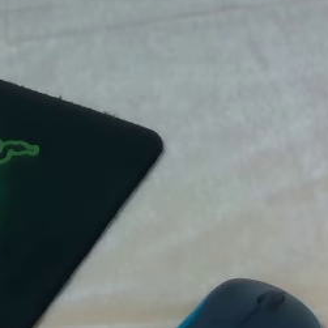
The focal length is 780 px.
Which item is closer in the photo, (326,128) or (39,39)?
(326,128)

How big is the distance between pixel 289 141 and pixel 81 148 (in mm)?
134

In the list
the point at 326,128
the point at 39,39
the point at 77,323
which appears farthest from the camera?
the point at 39,39

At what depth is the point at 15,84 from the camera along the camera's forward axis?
0.574m

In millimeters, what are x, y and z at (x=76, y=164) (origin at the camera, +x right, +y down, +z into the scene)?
(-57, 0, 514)

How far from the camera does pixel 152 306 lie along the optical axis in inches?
17.18

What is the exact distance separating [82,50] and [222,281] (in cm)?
23.9

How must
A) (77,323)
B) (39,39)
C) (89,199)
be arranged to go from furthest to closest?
(39,39) > (89,199) > (77,323)

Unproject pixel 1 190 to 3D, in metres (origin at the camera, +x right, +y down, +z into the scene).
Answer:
(-0.104, 0.016, 0.497)

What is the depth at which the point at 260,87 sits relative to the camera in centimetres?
56.5

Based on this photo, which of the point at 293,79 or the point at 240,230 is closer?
the point at 240,230

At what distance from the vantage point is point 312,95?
558mm

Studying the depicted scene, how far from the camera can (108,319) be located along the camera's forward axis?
1.412 ft

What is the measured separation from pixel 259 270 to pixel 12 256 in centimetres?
14.3

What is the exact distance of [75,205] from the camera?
487 mm

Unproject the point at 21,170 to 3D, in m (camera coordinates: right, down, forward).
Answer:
(-0.093, 0.004, 0.509)

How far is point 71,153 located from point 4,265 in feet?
0.327

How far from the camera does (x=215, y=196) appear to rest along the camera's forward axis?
493mm

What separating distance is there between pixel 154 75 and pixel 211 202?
0.426 ft

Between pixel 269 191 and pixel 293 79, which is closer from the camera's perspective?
pixel 269 191

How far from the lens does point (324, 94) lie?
55.9 centimetres

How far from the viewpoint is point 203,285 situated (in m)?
0.446

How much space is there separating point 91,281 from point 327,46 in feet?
0.863
